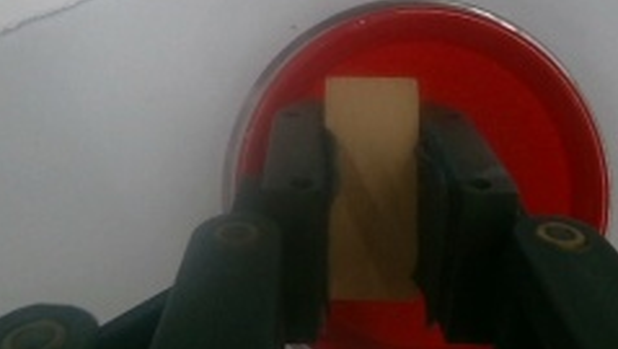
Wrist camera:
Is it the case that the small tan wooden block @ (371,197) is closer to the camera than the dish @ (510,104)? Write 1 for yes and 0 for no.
1
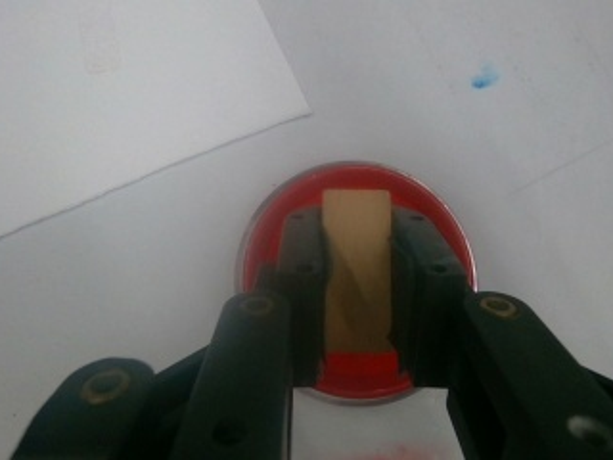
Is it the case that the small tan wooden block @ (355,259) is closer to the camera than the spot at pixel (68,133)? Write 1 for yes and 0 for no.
1
